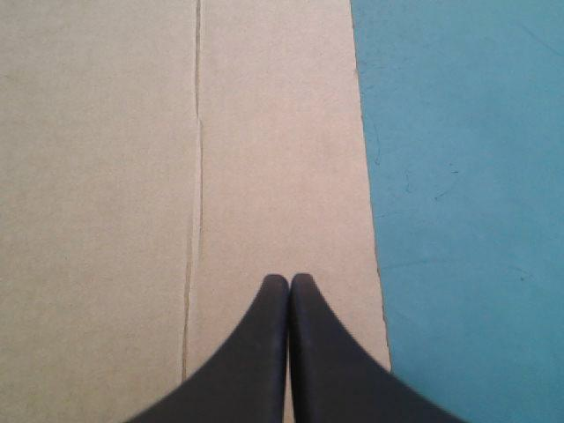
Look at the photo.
Point (x=486, y=67) is how far from the camera?
1) 14 cm
2) 27 cm
Answer: 2)
Is it the case that point (x=150, y=125) is closer to the camera than point (x=203, y=345)?
1) Yes
2) No
Answer: 2)
Let me check the distance from point (x=367, y=109) to point (x=280, y=105).
1) 11 cm
2) 3 cm
3) 5 cm
4) 1 cm
Answer: 3)
Depth to point (x=367, y=109), please.
1) 13 cm
2) 27 cm
Answer: 2)
Give me the range from the camera to point (x=368, y=129).
1) 11 cm
2) 17 cm
3) 40 cm
4) 26 cm
Answer: 4)
I want to know how far point (x=280, y=105) is from the camera.
1) 43 cm
2) 69 cm
3) 110 cm
4) 27 cm
Answer: 4)
